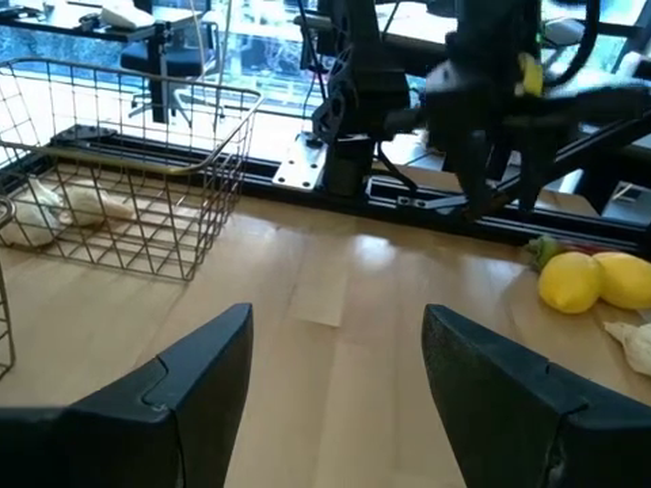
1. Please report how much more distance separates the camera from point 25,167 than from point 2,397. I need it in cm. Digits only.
21.2
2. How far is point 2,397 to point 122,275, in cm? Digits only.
13.6
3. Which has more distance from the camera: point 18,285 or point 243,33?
point 243,33
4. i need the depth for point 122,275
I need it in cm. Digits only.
38.0
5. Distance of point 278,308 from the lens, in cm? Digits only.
37.4
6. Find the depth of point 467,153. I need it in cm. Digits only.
35.9
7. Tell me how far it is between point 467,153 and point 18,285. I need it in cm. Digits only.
38.7
